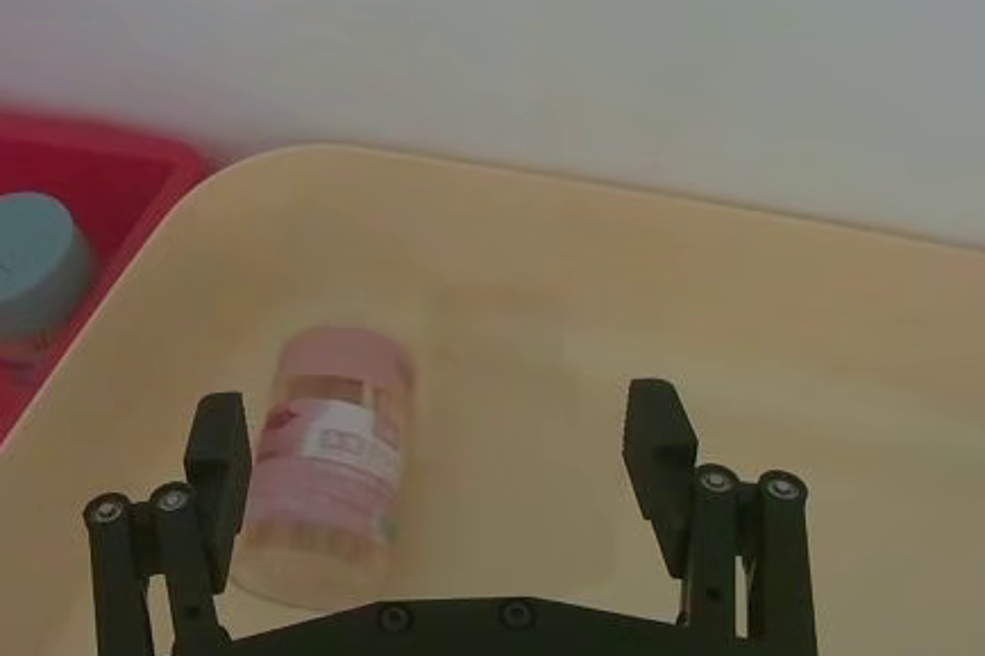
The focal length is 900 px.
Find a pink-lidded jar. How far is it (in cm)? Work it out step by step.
Pixel: (318, 536)
Edges: (304, 604), (359, 328)
Size in the image = √((359 - 304)² + (604 - 328)²) = 281 px
True size ≈ 8.8 cm
Distance from the camera = focal length × true size / size in the image = 900 × 8.8 / 281 = 28.2 cm
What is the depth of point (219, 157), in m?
0.366
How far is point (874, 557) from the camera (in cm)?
27.6
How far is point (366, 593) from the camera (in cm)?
26.9
